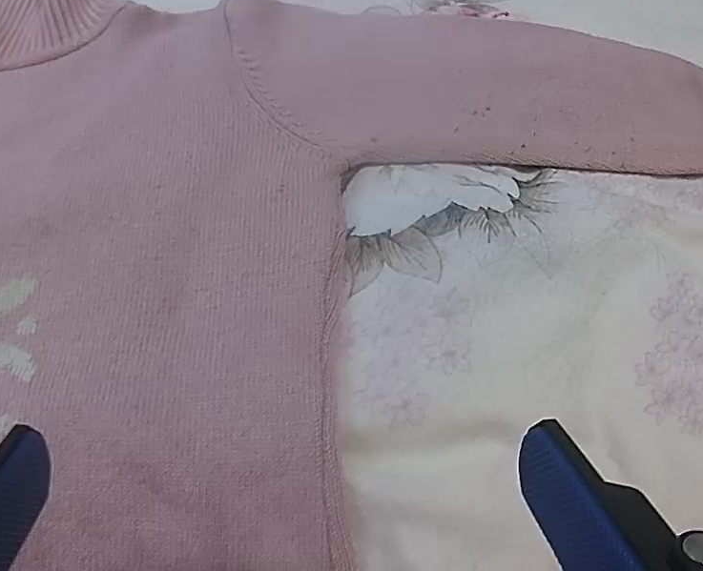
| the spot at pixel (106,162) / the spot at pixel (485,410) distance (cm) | 25.7 |
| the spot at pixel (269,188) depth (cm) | 32.0 |
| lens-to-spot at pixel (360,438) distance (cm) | 25.9 |
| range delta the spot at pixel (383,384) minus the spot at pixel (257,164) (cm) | -5.7 |
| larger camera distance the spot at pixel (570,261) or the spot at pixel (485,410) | spot at pixel (570,261) |
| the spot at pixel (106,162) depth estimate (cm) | 32.7 |
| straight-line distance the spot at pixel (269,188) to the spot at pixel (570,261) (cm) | 17.3 |
